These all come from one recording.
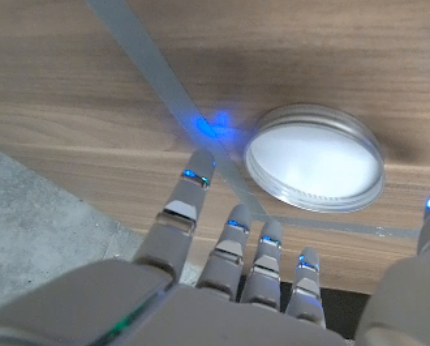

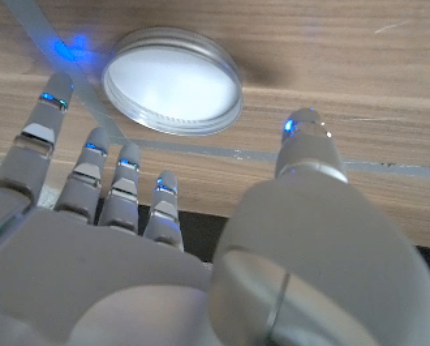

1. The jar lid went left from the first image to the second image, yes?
yes
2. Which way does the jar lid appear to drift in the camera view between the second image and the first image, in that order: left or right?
right
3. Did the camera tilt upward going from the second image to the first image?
yes
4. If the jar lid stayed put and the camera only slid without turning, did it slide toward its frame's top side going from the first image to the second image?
no
